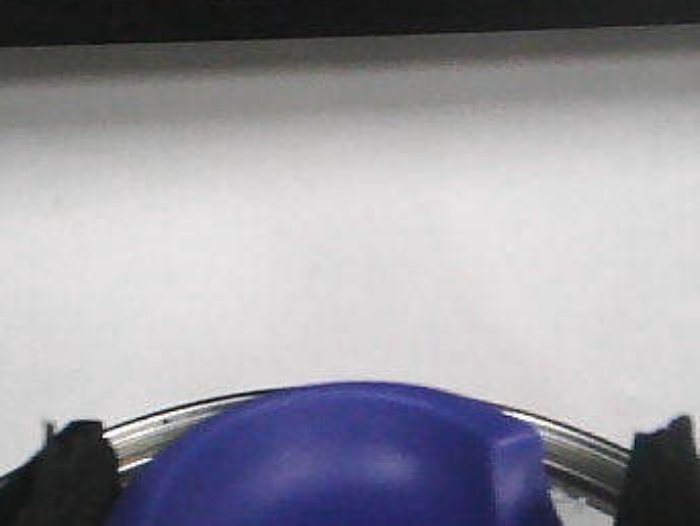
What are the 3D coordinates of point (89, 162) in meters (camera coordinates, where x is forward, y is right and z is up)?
(0.389, -0.100, 0.039)

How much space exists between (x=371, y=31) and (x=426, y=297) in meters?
0.15

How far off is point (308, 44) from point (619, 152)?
153 mm

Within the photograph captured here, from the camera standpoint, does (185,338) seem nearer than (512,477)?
No

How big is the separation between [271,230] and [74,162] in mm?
83

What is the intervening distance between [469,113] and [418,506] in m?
0.33

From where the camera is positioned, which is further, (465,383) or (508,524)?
(465,383)

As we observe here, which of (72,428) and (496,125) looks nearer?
(72,428)

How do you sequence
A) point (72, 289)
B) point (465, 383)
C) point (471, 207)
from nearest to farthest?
point (72, 289), point (471, 207), point (465, 383)

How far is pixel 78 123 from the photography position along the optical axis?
1.256 ft

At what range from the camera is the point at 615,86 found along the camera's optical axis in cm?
43.8

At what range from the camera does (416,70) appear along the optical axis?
411mm

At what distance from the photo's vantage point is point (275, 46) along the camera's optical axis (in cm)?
39.2

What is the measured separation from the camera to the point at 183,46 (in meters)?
0.38

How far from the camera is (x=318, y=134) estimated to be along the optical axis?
410mm

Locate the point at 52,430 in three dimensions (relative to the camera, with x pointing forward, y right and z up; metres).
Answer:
(0.414, -0.119, -0.067)

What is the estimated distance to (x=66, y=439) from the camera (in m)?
0.10

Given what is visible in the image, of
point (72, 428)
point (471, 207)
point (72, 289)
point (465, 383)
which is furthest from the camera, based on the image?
point (465, 383)

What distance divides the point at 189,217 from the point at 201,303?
39mm

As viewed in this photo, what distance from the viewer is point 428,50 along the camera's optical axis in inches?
16.11

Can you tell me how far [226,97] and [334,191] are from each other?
2.41 inches

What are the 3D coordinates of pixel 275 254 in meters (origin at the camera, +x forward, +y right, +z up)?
(0.425, -0.031, 0.004)

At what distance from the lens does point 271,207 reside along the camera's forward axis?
41.6 cm
